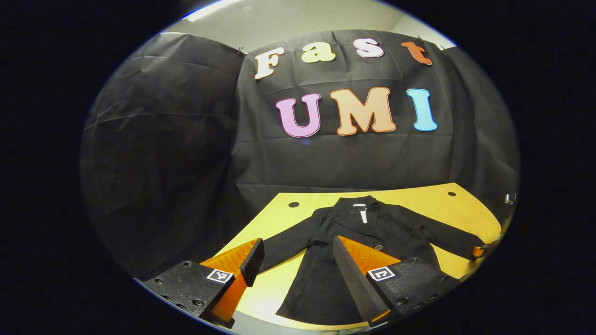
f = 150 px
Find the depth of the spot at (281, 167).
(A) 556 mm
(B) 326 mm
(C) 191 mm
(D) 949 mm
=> (D) 949 mm
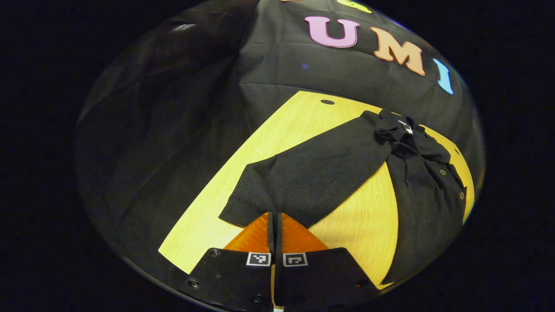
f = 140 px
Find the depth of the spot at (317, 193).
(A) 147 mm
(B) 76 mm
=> (A) 147 mm
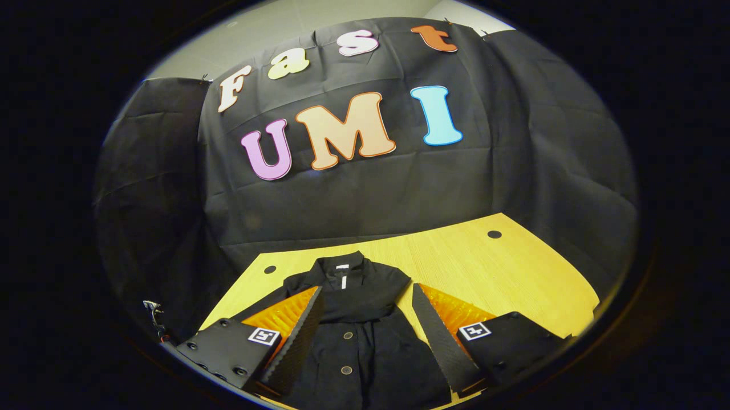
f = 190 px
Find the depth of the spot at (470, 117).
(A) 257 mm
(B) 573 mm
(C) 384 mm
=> (B) 573 mm
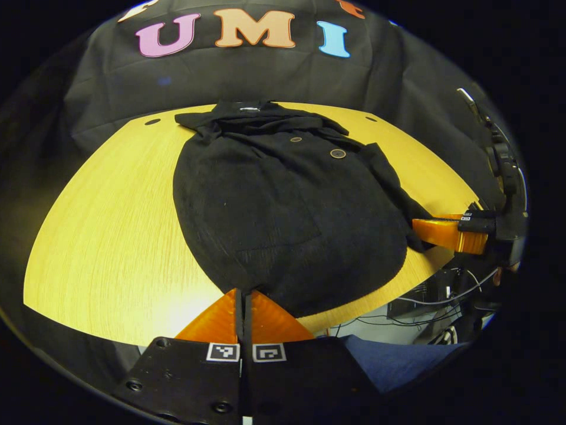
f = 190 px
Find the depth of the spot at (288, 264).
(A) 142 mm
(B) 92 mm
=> (A) 142 mm
